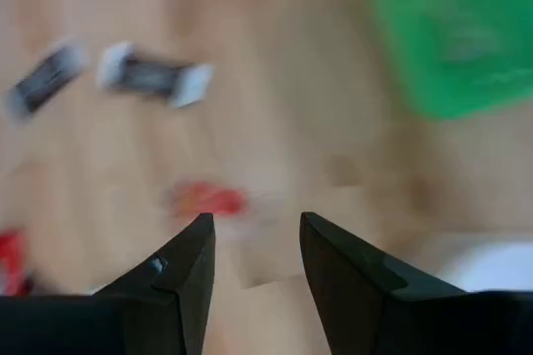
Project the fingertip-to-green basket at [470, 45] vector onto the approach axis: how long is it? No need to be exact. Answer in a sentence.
Ignoring sideways offset, the green basket at [470, 45] is ahead of the fingertips along the approach axis by 4 inches.
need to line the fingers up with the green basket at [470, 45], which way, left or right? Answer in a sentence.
In this image, the green basket at [470, 45] sits on the gripper's right.
